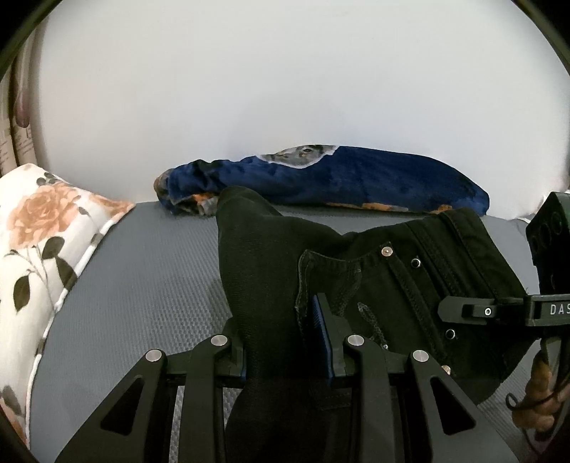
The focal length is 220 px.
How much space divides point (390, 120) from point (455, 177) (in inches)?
8.17

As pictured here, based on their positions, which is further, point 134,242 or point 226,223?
point 134,242

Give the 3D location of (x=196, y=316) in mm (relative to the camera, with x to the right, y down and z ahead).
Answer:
(-100, 84, 222)

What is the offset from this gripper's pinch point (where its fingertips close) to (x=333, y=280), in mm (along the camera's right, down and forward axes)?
(34, -8, 19)

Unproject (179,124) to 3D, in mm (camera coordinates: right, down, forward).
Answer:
(-229, -251, 380)

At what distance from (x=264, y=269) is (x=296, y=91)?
0.396 m

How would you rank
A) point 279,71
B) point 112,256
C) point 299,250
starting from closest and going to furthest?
point 299,250 → point 112,256 → point 279,71

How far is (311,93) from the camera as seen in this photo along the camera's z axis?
0.363 meters

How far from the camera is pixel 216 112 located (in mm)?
375

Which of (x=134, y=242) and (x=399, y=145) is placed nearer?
(x=134, y=242)

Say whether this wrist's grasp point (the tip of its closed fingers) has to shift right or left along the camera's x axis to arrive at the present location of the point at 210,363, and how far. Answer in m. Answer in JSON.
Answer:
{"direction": "left", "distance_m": 0.026}

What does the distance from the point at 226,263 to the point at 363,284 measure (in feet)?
0.323

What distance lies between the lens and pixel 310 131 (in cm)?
41.3

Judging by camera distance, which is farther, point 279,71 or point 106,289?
point 279,71

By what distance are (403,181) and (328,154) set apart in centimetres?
15.9

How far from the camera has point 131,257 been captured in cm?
28.1

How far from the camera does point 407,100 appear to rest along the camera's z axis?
0.358 m

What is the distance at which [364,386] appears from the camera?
54mm

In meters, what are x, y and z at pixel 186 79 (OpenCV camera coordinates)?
(-0.203, -0.332, 0.323)

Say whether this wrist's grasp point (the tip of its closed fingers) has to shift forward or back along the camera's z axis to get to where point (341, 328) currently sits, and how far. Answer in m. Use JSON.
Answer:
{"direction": "back", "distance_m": 0.042}

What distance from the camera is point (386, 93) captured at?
13.90 inches

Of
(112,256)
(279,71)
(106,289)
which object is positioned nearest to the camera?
(106,289)

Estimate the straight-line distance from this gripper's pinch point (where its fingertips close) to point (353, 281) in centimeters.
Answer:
5.5

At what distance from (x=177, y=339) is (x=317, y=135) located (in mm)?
435

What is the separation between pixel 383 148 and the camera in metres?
0.431

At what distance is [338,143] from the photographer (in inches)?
16.88

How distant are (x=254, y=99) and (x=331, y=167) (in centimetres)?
21.1
